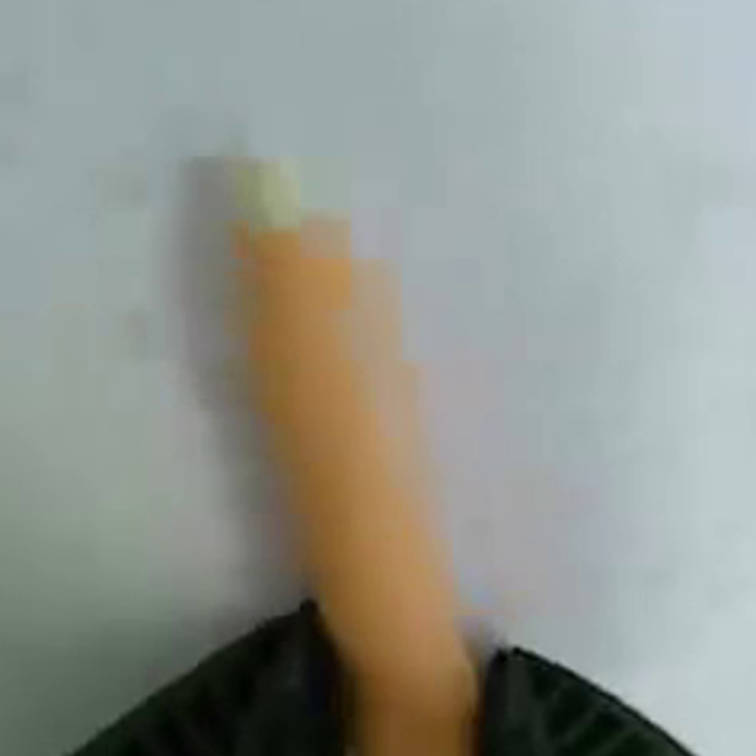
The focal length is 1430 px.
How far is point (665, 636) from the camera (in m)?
0.126
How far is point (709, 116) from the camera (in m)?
0.117
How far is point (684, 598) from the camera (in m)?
0.125
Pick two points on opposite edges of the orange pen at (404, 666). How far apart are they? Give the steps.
Real size ≈ 1.1 cm
Edge pixels: (349, 680), (467, 652)
Size in pixels = √((467 − 349)² + (680 − 652)²) = 121 px
